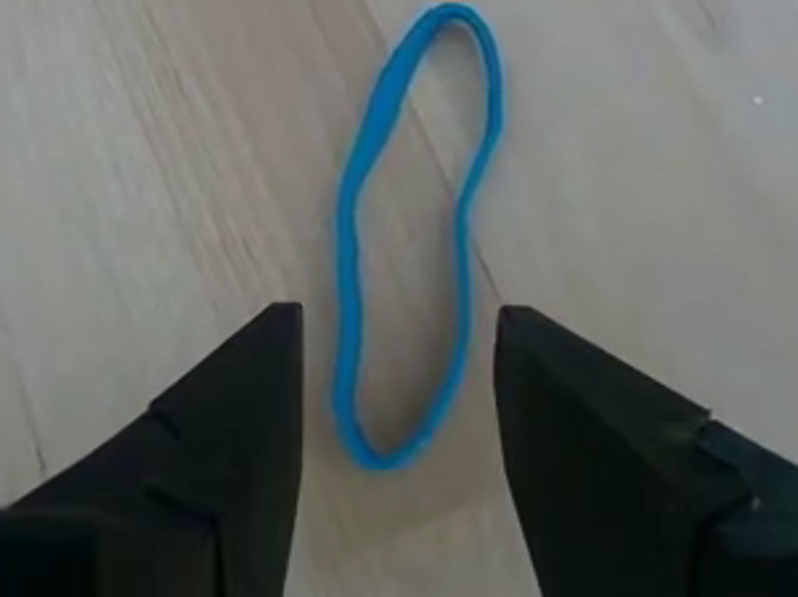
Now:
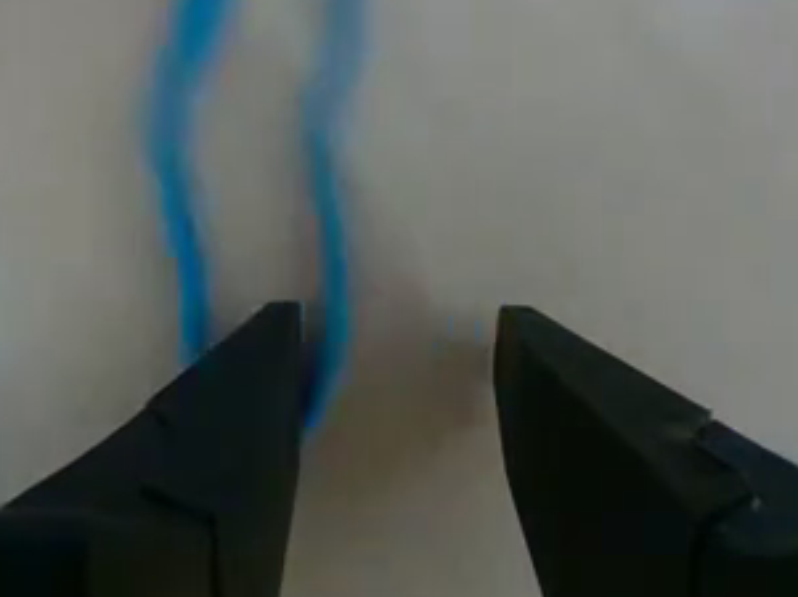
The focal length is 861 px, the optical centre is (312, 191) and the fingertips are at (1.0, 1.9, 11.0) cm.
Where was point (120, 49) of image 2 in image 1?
[315, 143]
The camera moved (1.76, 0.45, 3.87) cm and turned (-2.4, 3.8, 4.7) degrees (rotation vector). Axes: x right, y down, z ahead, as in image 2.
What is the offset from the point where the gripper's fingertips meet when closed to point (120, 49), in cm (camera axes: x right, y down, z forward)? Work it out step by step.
In image 1: (315, 143)
Lens distortion: small
With the camera's turn undone = (315, 143) rotated by (2.4, -3.8, -4.7) degrees = (252, 109)
Disparity in x = 252 - 120 = 132 px
Pixels from centre = 252 - 312 = -60 px
Depth = (focal length * move right - pixels from centre * move ahead) / disparity = (861 * 1.76 - (-60) * 3.87) / 132 = (1515.36 - (-232.2)) / 132 = 1747.56 / 132 = 13.2 cm
Right of the camera = (x - centre x) * depth / focal length = (120 - 312) * 13.2 / 861 = -2.9 cm
Down from the camera = (y - centre y) * depth / focal length = (49 - 191) * 13.2 / 861 = -2.2 cm
Offset = (right, down, depth) - fingertips = (-2.9, -2.2, 13.2) - (1.0, 1.9, 11.0) = (-3.9, -4.1, 2.2) cm
If I closed now, would that point be between the fingertips? no
